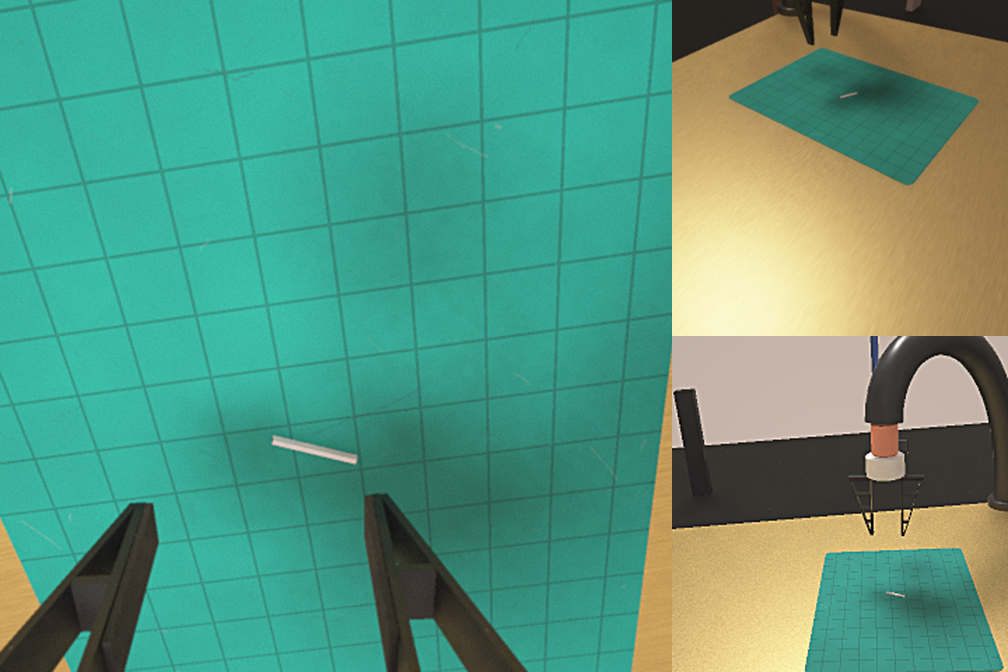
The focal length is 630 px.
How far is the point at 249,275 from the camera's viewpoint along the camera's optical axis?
0.22m

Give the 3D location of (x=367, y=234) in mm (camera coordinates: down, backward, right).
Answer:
(-35, -219, 11)

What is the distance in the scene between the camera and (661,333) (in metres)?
0.24

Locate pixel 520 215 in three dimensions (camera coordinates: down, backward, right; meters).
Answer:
(-0.041, -0.221, 0.063)

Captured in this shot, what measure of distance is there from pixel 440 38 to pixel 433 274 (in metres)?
0.08

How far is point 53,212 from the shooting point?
0.21 meters

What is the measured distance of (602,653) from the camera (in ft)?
1.06

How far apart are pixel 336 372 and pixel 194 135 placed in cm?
10.0

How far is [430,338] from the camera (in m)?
0.24

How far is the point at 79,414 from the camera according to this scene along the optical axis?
24.3 cm

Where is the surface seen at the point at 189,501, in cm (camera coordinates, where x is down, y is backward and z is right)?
(7.1, -26.5, -6.3)

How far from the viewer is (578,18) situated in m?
0.20

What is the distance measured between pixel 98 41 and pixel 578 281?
0.589 ft

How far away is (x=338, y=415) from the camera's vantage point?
25.1 cm

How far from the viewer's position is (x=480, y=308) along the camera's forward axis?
0.770ft

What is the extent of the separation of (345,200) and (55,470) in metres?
0.16

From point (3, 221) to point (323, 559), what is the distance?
19.2cm

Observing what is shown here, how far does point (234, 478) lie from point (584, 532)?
15.7 centimetres
